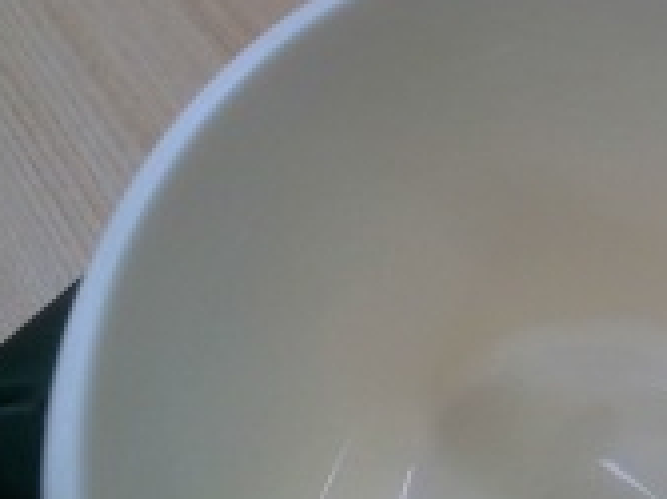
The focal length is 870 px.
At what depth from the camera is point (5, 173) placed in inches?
8.20

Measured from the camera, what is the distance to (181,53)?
0.21 meters

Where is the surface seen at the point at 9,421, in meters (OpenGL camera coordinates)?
(-0.023, -0.012, -0.071)

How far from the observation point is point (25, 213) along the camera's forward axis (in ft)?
0.66

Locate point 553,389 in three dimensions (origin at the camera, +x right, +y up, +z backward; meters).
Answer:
(0.032, -0.021, -0.125)

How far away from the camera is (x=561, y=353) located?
0.13 meters

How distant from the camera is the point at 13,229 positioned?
7.90 inches

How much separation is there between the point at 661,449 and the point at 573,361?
0.02 metres

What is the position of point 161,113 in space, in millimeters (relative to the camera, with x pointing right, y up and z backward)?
(-37, 31, -207)

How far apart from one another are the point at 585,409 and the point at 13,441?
0.08 metres

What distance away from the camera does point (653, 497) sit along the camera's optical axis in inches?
4.49

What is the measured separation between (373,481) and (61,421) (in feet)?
0.17

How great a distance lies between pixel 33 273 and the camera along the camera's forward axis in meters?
0.19

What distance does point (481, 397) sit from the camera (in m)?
0.13

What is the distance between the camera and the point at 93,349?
72 millimetres

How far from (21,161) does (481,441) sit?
131mm
